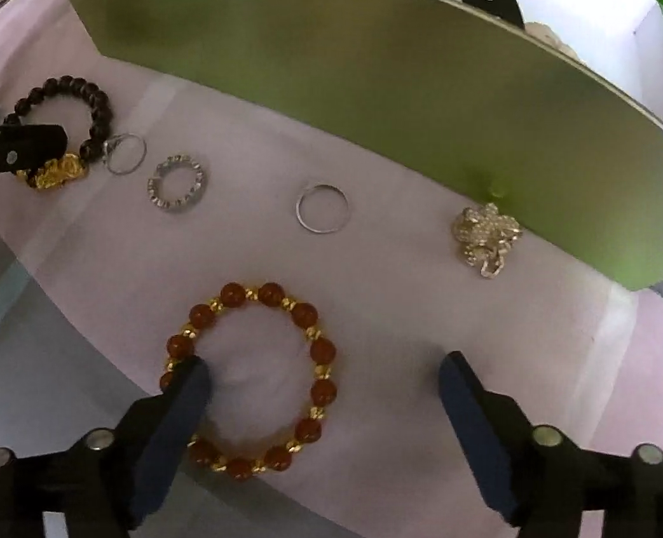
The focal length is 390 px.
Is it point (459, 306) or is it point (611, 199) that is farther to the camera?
point (459, 306)

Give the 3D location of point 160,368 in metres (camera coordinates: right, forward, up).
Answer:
(-0.054, 0.114, -0.032)

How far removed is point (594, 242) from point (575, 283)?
1.8cm

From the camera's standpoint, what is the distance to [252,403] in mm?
112

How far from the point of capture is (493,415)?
0.082 meters

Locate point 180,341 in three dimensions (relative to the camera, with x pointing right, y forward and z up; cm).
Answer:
(-4.7, 11.4, -2.3)

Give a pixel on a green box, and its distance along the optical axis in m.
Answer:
(395, 100), 0.105 m

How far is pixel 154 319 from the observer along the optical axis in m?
0.118

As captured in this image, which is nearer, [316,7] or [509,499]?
[509,499]

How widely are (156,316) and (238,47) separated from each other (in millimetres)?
92

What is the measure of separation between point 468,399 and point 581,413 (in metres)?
0.061

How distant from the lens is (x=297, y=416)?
11.1 cm

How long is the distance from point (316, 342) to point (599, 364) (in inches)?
4.10

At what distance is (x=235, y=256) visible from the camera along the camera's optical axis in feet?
0.409

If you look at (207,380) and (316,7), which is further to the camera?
(207,380)

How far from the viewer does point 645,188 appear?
8.0 centimetres

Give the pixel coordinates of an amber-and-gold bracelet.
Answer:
(250,378)

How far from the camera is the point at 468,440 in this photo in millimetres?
90

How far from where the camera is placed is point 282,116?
0.457ft
